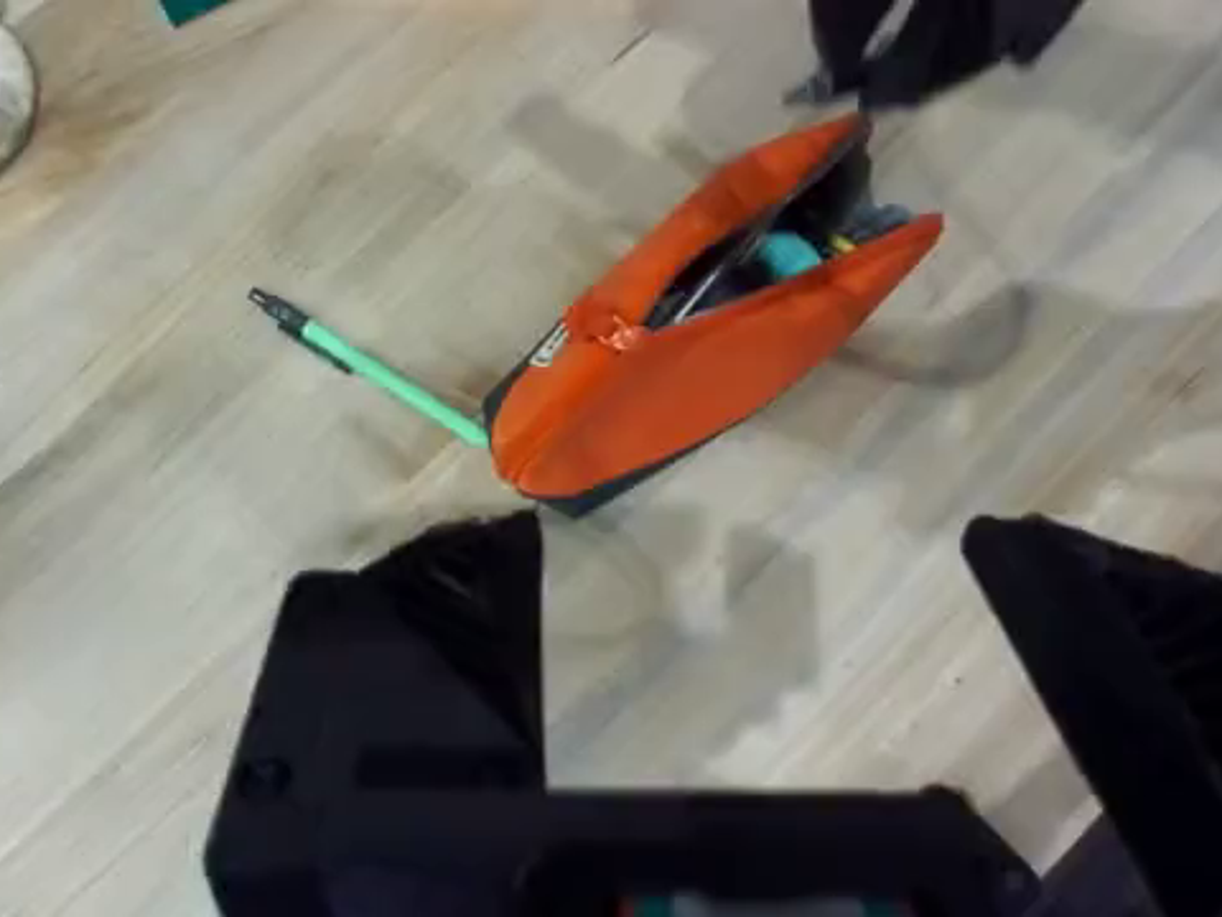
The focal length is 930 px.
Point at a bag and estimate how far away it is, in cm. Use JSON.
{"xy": [640, 380], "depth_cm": 38.5}
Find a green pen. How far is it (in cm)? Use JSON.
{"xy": [294, 322], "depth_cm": 46.6}
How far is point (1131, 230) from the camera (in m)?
0.496
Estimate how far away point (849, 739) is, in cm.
45.9
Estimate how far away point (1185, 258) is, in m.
0.496
